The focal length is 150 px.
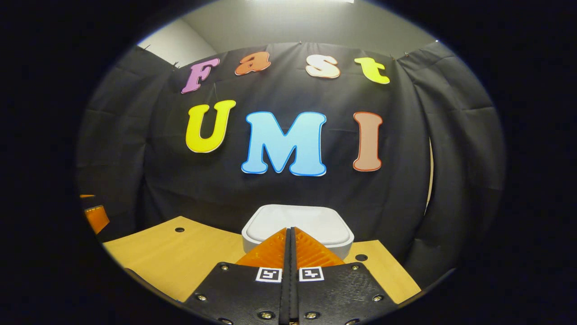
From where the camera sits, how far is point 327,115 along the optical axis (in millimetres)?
561

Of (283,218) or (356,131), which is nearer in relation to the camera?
(283,218)

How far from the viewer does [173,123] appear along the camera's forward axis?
611 mm

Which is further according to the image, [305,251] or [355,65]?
[355,65]

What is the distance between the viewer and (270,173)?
58.3cm

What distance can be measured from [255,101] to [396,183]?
31.74 inches

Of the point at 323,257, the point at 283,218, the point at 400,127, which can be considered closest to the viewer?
the point at 323,257

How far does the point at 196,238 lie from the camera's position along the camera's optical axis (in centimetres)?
49.3

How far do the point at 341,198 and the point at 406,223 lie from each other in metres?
0.431

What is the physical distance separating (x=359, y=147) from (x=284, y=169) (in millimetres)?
337

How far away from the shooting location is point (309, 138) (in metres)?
0.559

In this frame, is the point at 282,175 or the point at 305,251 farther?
the point at 282,175

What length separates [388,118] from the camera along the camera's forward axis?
21.36 inches

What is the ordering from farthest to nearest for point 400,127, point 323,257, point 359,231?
point 359,231
point 400,127
point 323,257

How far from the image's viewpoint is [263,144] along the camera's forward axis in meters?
0.575

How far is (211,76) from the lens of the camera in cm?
61.1

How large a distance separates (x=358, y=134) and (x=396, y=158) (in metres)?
0.240

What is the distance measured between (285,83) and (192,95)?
57.7 cm

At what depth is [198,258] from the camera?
342mm

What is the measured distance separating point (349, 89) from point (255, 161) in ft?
1.906

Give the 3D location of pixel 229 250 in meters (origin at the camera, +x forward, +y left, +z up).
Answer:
(0.466, 0.260, -0.395)

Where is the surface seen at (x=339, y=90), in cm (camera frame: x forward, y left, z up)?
(55.8, -22.6, 41.0)

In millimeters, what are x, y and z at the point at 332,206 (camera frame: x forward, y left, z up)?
(595, -180, -197)
